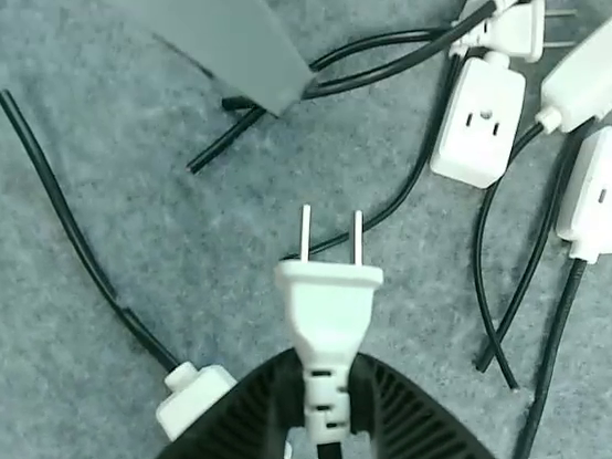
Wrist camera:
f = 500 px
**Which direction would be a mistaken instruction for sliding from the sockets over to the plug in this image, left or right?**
right

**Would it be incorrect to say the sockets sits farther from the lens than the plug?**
no

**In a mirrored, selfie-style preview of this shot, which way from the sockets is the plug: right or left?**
right

